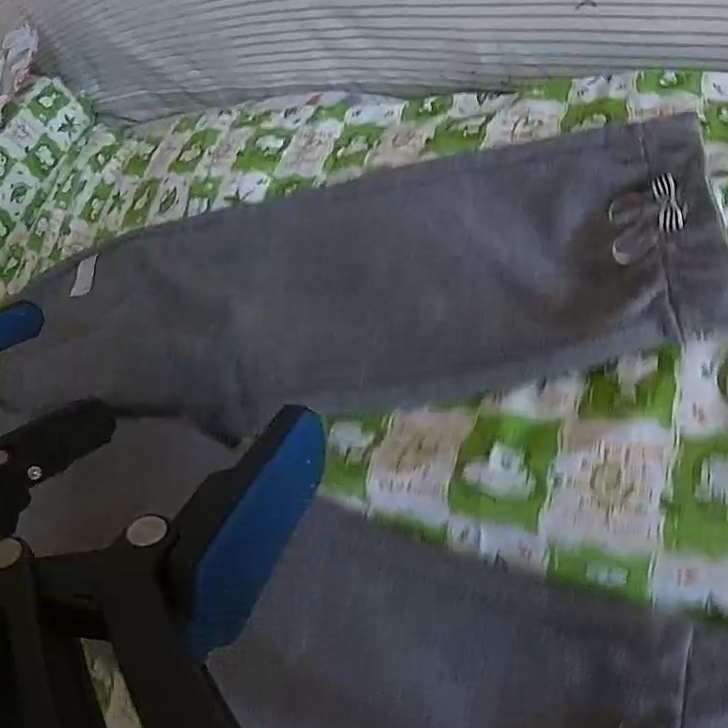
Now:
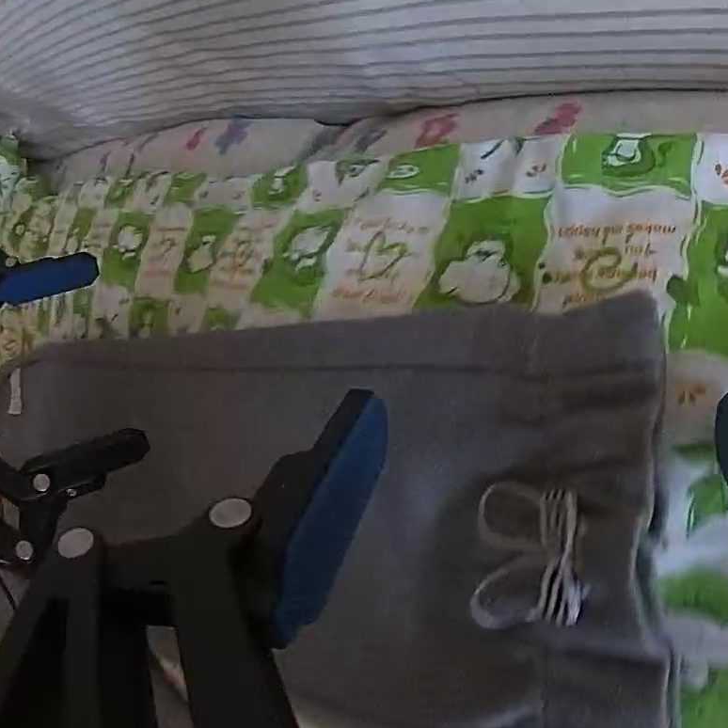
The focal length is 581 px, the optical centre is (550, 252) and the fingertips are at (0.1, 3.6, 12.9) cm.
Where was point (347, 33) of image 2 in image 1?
[463, 29]
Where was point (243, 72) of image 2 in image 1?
[367, 41]
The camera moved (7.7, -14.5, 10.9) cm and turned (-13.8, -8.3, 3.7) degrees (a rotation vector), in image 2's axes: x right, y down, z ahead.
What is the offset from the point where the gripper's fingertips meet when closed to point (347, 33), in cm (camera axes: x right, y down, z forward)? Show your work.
Match in image 1: (463, 29)
Lens distortion: large, but it has little effect on this depth
Corrected for the turn = (463, 29) rotated by (13.8, 8.3, -3.7) degrees = (522, -143)
Parallax in y = -143 − 33 = -176 px
Pixels from centre = -143 − 252 = -395 px
Depth = (focal length × move down − pixels from centre × move ahead) / parallax = (581 × (-14.5) − (-395) × 10.9) / (-176) = (-8424.5 − (-4305.5)) / (-176) = -4119 / (-176) = 23.4 cm
Right of the camera ≈ -9.0 cm
Down from the camera ≈ -9.8 cm
From the fingertips = (right, down, depth) − fingertips = (-9.0, -9.8, 23.4) − (0.1, 3.6, 12.9) = (-9.1, -13.4, 10.5) cm
Would closing now pinch that exact spot? no
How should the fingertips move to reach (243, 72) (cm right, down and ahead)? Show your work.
Match in image 1: (367, 41)
Lens distortion: too large to triangulate
Depth ≈ 27.1 cm
Right of the camera ≈ -16.6 cm
Down from the camera ≈ -9.7 cm
From the fingertips = (right, down, depth) − fingertips = (-16.6, -9.7, 27.1) − (0.1, 3.6, 12.9) = (-16.7, -13.3, 14.2) cm
Would closing now pinch that exact spot? no
